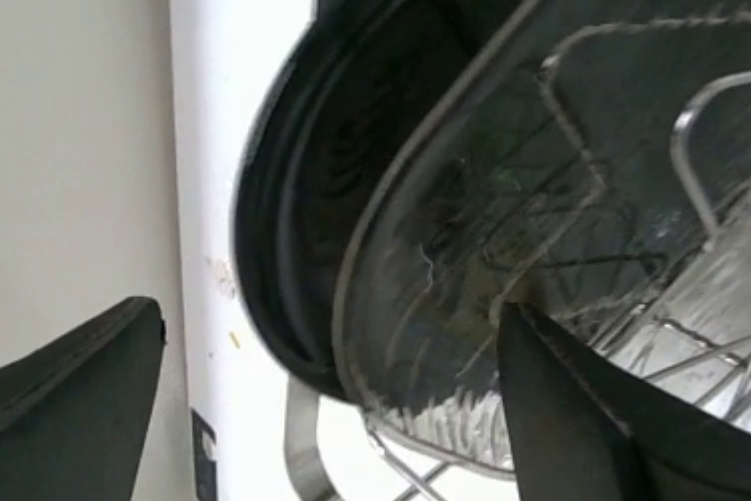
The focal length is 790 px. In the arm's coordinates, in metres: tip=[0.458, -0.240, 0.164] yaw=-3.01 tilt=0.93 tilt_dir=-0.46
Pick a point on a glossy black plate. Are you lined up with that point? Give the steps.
Glossy black plate: pixel (309, 141)
Where the gripper would land, going straight down: (388, 290)
Offset right in the picture ≈ -0.017 m
Offset up in the picture ≈ 0.030 m
Picture right, in the arm's axes = (cos(yaw), sin(yaw)) = (cos(-3.01), sin(-3.01)) = (-0.991, -0.131)
Picture up, in the arm's axes = (-sin(yaw), cos(yaw)) = (0.131, -0.991)
Move = offset right × picture right + offset up × picture up = -0.017 × (-0.991, -0.131) + 0.030 × (0.131, -0.991) = (0.021, -0.028) m
Goal = tip + move = (0.458, -0.240) + (0.021, -0.028) = (0.479, -0.268) m
Length of the move = √(0.021² + (-0.028)²) = 0.035 m
Lined up (within 0.02 m)? 0.035 ≥ 0.02, so no
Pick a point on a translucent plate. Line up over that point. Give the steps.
Translucent plate: pixel (629, 141)
Where the gripper would land, going straight down: (388, 290)
Offset right in the picture ≈ 0.011 m
Offset up in the picture ≈ 0.020 m
Picture right, in the arm's axes = (cos(yaw), sin(yaw)) = (cos(-3.01), sin(-3.01)) = (-0.991, -0.131)
Picture up, in the arm's axes = (-sin(yaw), cos(yaw)) = (0.131, -0.991)
Move = offset right × picture right + offset up × picture up = 0.011 × (-0.991, -0.131) + 0.020 × (0.131, -0.991) = (-0.008, -0.021) m
Goal = tip + move = (0.458, -0.240) + (-0.008, -0.021) = (0.450, -0.261) m
Length of the move = √((-0.008)² + (-0.021)²) = 0.022 m
Lined up already (within 0.02 m)? 0.022 ≥ 0.02, so no
